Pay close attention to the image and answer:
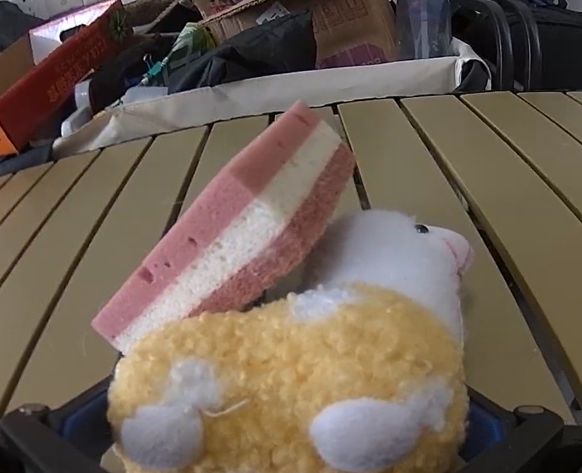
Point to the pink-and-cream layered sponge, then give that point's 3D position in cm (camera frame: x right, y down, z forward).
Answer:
[231, 230], at (-1.5, -0.2, 12.3)

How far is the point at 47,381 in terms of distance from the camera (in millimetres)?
186

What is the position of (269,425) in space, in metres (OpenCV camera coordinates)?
(-0.004, 0.038, 0.089)

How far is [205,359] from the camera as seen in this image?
9.6cm

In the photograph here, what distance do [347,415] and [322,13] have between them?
0.55 m

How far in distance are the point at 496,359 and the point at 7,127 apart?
541 mm

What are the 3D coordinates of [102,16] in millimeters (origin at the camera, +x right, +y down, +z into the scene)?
(-281, -337, 616)

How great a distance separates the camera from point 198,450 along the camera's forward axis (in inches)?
3.53

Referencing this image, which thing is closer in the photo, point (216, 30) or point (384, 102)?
point (384, 102)

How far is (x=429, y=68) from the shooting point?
17.94 inches

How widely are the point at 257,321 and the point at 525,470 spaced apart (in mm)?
64

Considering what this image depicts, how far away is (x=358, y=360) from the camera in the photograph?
0.310ft

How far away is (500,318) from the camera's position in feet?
0.58

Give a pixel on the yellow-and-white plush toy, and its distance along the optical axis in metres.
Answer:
(289,389), 0.090 metres

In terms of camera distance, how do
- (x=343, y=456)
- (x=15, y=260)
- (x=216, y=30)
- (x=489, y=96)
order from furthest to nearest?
(x=216, y=30) > (x=489, y=96) > (x=15, y=260) > (x=343, y=456)

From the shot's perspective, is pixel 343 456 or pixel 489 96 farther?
pixel 489 96

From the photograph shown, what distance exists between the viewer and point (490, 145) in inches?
12.32

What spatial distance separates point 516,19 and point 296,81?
0.775ft

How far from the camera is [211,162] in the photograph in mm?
361
